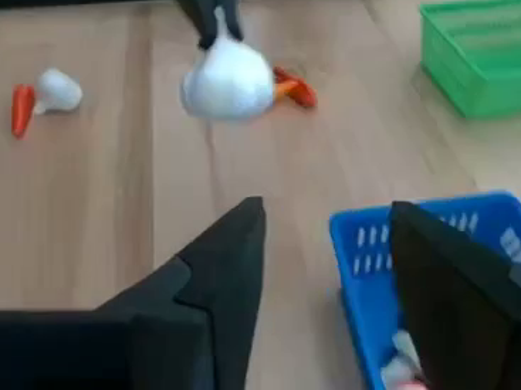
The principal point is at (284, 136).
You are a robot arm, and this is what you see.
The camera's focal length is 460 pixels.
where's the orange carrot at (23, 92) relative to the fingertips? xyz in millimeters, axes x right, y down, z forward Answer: (-225, -56, 266)
